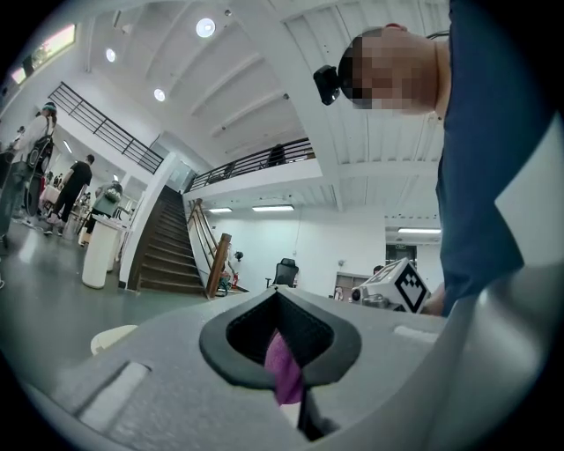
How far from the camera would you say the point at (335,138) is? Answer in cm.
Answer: About 156 cm.
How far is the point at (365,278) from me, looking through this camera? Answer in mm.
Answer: The depth is 2123 mm.
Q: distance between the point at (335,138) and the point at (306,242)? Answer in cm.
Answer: Approximately 219 cm.
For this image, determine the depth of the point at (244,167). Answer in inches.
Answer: It's 153 in away.
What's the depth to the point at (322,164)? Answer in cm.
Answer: It's 183 cm away.
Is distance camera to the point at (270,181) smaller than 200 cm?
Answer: no
